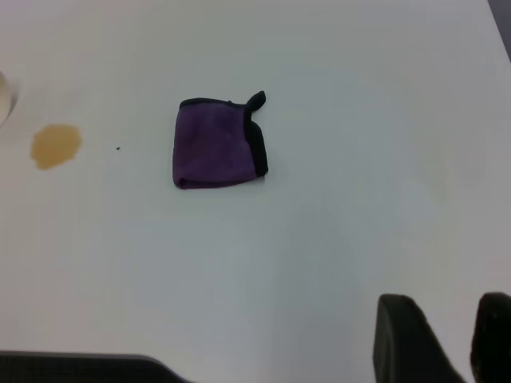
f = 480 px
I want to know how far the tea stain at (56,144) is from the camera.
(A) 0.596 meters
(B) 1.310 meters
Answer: A
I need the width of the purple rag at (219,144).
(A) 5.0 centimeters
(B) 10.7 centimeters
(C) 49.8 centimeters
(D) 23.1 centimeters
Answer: B
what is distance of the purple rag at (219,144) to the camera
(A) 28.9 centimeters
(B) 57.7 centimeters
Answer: B
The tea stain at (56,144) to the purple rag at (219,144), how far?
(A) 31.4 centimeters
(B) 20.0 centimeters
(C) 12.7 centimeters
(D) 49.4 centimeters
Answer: B
